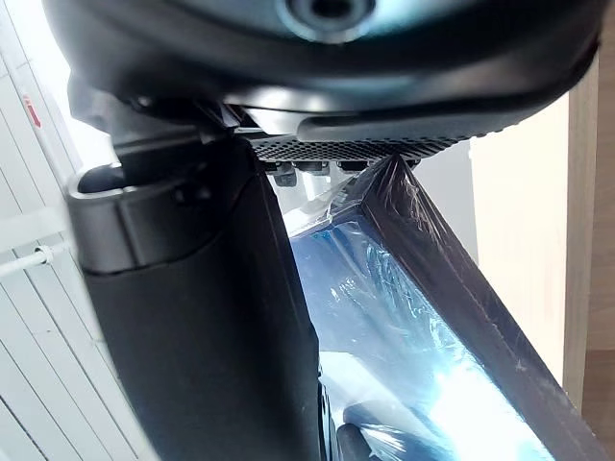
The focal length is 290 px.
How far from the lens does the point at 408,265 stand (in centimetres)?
11.2

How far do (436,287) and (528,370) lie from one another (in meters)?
0.073

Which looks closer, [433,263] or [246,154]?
[246,154]

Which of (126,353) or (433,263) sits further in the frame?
(433,263)

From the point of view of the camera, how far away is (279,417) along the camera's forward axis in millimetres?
65

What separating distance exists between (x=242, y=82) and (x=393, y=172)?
0.262ft

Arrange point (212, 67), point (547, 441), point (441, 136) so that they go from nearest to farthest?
1. point (212, 67)
2. point (441, 136)
3. point (547, 441)

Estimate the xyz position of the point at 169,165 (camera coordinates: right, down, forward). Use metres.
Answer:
(-0.025, -0.012, 0.050)

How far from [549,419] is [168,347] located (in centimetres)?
18.4

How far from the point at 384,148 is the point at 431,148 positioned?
0.047 ft

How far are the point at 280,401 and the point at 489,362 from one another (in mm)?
110

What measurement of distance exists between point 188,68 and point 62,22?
0.73 inches

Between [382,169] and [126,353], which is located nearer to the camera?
[126,353]

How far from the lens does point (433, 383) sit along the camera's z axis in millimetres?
145

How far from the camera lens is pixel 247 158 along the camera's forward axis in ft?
0.201

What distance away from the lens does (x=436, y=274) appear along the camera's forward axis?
4.61 inches

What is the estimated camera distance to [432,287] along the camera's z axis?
0.117 m

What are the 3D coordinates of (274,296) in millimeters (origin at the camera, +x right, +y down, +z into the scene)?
(-9, 13, 65)

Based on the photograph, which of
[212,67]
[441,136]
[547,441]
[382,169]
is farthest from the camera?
[547,441]

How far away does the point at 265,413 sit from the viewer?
62 mm

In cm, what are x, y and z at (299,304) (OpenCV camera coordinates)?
(-0.4, 1.8, 7.7)

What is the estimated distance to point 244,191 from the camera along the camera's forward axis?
59mm

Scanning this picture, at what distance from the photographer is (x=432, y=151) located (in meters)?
0.094
